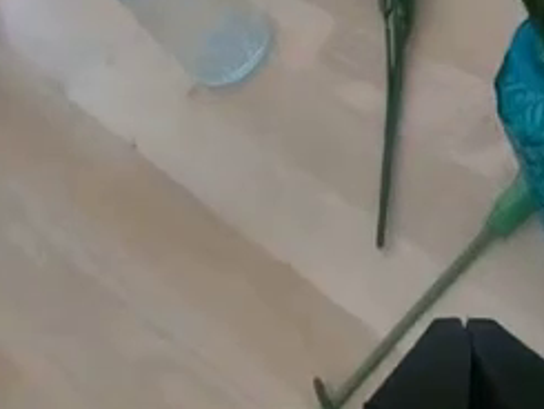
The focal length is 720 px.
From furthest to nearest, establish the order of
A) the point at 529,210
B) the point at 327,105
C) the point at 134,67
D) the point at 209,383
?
the point at 134,67
the point at 327,105
the point at 209,383
the point at 529,210

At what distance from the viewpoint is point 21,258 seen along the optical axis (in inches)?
18.73

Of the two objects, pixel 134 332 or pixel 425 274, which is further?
pixel 134 332

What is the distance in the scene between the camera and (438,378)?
7.9 cm

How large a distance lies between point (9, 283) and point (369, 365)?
0.248m

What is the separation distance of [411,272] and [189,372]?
12.6cm

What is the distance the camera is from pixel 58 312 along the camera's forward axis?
0.441 metres

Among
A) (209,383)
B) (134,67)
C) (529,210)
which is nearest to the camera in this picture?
(529,210)

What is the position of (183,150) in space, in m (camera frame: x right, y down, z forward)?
(-0.051, -0.033, 0.451)

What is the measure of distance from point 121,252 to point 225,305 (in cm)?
8.5

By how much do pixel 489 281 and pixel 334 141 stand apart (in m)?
0.124

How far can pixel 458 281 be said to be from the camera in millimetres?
327

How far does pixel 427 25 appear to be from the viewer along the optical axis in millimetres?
402

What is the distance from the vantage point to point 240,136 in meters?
0.433

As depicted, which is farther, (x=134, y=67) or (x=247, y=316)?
(x=134, y=67)

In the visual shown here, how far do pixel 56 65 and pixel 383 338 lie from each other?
0.337 m

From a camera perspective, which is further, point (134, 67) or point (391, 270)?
point (134, 67)

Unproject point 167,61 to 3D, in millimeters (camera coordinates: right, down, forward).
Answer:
(-66, -94, 494)

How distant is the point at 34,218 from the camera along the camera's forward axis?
48.7cm

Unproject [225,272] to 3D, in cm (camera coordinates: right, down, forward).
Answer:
(-2.3, 3.7, 39.5)

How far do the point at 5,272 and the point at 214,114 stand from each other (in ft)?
0.535

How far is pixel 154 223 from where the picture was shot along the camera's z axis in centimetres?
43.5

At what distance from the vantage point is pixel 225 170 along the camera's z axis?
0.427m
